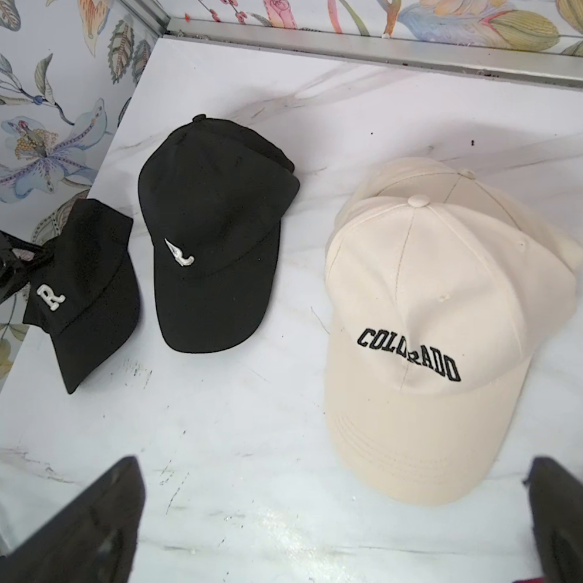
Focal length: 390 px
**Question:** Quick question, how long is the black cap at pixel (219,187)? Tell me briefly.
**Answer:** Roughly 24.1 cm at its longest.

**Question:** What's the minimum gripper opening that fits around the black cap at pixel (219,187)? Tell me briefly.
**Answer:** roughly 14.2 cm

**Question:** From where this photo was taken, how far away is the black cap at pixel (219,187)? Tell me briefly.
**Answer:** 37.8 cm, roughly.

